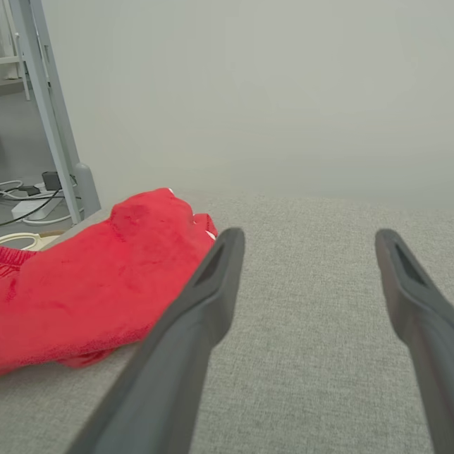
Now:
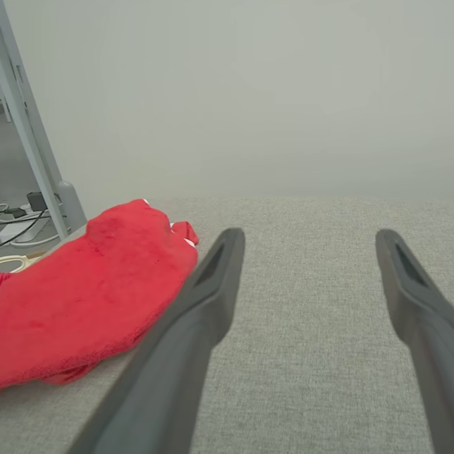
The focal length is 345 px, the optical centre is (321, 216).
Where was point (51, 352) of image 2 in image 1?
[72, 335]
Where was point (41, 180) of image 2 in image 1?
[58, 161]
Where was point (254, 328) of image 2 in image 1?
[273, 326]
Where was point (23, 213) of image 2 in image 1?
[37, 191]
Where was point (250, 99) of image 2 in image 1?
[273, 96]
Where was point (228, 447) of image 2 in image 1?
[245, 445]
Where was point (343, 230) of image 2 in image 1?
[363, 235]
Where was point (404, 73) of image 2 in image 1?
[430, 82]
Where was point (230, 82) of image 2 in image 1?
[254, 77]
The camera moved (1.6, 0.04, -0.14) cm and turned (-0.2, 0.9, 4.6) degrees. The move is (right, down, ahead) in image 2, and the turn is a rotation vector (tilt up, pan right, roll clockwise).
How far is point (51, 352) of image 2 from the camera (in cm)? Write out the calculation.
Same point in image 1: (72, 335)
Lens distortion: too large to triangulate
Depth ~ 20.2 cm
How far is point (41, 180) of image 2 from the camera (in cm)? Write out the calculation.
Same point in image 1: (58, 161)
Lens distortion: too large to triangulate
Depth ~ 90.0 cm
